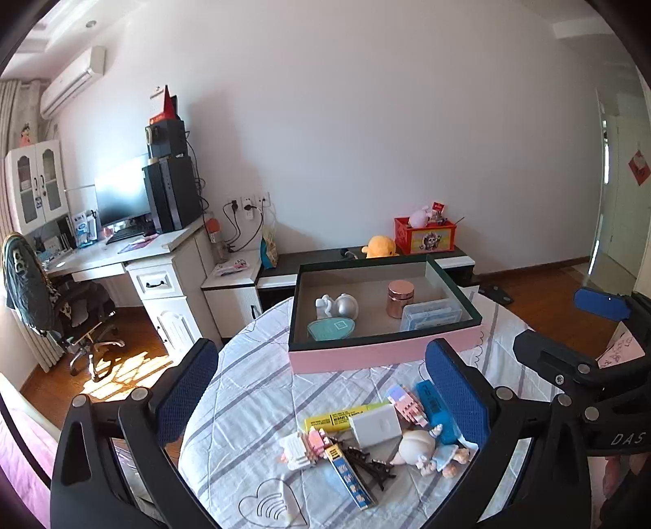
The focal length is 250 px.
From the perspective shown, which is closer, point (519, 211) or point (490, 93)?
point (490, 93)

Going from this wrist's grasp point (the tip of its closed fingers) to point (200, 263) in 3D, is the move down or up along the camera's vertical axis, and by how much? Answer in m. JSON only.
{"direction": "up", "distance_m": 0.056}

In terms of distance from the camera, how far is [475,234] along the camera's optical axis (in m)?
1.551

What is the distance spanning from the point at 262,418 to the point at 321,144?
4.453 ft

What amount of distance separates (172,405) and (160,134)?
4.474 feet

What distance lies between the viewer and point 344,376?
324 millimetres

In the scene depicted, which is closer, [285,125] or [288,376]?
[288,376]

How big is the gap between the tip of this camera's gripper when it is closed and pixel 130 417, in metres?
0.100

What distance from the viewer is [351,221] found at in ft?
4.896

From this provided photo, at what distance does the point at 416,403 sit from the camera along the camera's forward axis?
0.226 metres

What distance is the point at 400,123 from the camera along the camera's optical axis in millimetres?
1247

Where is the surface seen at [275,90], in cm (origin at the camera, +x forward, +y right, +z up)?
(114.2, -24.9, 100.4)

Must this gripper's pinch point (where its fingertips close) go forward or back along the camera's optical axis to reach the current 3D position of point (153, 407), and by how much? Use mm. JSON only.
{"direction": "back", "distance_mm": 73}

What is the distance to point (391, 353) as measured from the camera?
0.321m

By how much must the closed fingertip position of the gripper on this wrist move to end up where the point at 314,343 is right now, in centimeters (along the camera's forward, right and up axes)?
(18.4, -0.6, -6.3)

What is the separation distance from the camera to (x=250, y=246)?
149.9cm

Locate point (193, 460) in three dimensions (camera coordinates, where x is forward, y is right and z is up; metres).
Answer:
(0.203, -0.150, -0.229)

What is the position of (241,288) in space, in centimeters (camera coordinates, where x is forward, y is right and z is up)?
(120.6, -39.0, -10.4)

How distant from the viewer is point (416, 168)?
136.0 cm

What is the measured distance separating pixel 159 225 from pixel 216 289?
0.456 meters

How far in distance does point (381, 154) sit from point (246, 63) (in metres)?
0.984

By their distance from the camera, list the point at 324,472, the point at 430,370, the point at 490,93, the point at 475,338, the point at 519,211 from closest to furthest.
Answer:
1. the point at 430,370
2. the point at 324,472
3. the point at 475,338
4. the point at 490,93
5. the point at 519,211

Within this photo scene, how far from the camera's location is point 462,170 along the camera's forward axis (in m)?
1.361

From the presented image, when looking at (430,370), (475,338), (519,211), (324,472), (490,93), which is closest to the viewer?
(430,370)

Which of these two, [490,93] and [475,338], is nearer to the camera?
[475,338]

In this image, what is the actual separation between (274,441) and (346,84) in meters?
1.553

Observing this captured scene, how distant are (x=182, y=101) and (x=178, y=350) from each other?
1485 mm
